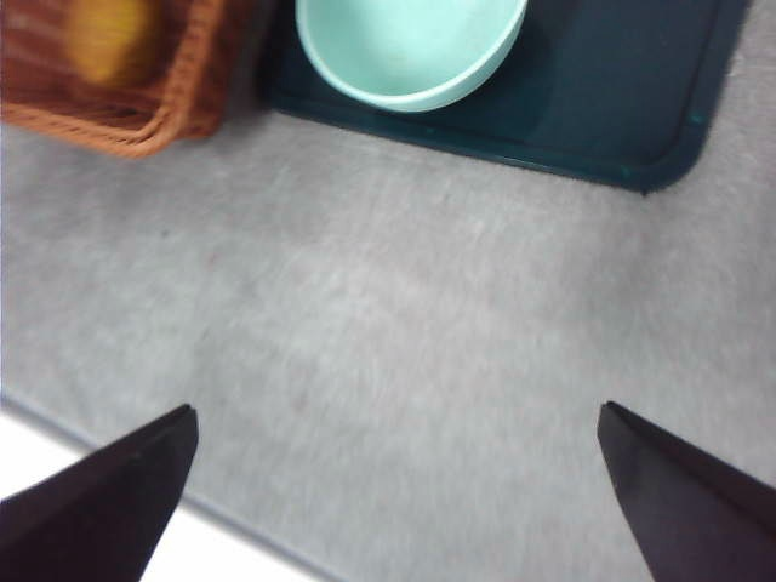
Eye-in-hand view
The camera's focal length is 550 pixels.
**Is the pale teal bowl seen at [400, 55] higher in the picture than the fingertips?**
Yes.

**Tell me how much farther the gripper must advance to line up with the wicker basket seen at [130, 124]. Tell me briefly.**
It's 9.6 in.

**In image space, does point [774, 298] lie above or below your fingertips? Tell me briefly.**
In the 2D image, point [774, 298] is above the fingertips.

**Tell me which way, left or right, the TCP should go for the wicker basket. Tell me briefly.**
I'd say left.

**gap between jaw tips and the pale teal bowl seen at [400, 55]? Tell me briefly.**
Close to 10.0 in.

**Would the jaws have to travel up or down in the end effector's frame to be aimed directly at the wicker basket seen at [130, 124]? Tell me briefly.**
It's up.

